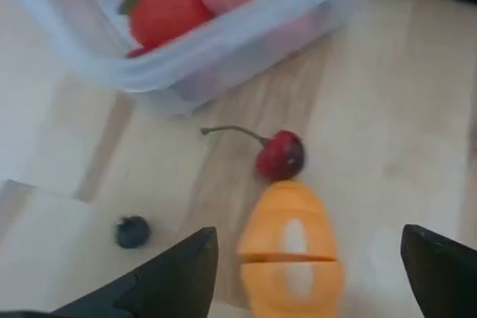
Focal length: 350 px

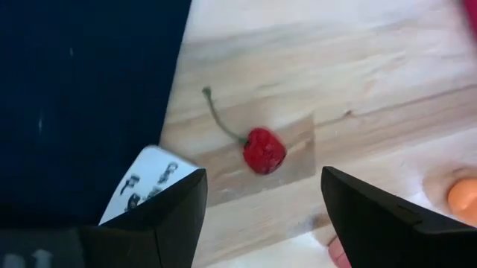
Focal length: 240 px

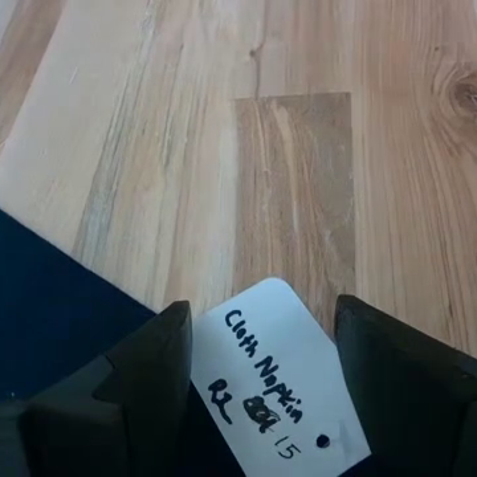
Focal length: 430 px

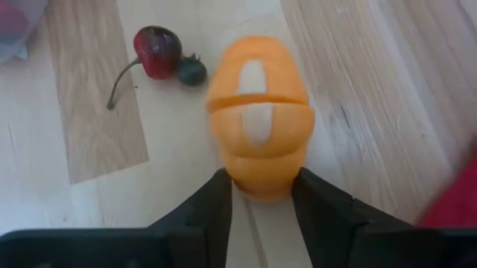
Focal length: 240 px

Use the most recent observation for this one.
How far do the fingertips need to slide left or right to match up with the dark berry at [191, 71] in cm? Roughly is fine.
3 cm to the left
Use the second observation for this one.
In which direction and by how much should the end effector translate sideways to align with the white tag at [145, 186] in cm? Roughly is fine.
6 cm to the left
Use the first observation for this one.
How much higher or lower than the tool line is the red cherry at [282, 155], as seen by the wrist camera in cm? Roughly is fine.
1 cm up
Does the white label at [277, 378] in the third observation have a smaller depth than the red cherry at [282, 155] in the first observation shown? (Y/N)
Y
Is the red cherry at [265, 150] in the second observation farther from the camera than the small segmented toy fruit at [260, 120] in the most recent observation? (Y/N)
Y
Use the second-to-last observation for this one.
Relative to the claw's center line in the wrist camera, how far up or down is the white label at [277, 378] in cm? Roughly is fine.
1 cm down
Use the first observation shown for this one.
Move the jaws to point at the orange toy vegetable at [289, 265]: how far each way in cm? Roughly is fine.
1 cm to the left, 2 cm down
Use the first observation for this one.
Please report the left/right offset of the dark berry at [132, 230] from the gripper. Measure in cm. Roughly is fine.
8 cm to the left
